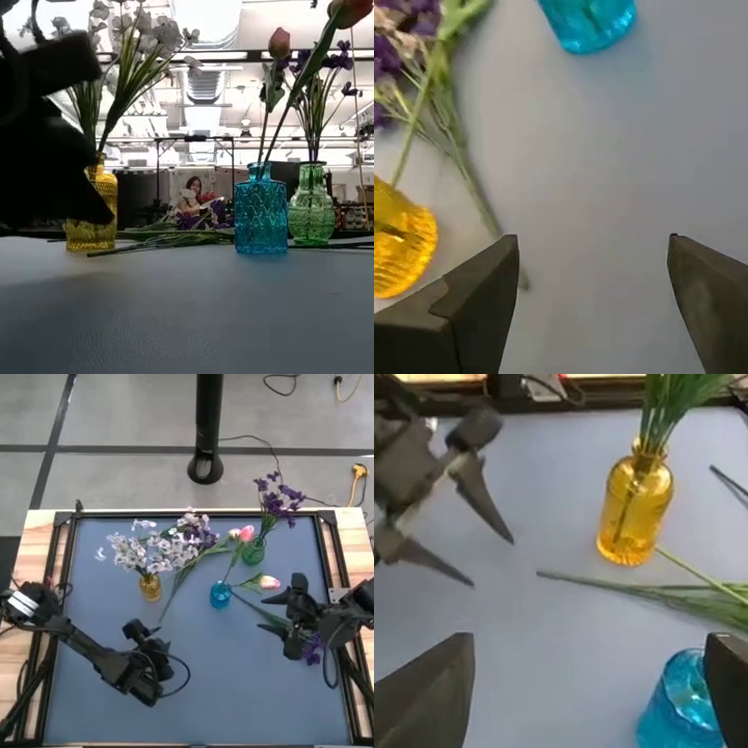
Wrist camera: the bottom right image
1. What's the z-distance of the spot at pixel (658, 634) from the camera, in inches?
Estimated at 17.3 in.
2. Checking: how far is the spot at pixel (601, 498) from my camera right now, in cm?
Somewhere near 57.3 cm.
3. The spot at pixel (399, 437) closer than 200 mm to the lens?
No
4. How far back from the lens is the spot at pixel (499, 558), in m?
I'd estimate 0.491 m.
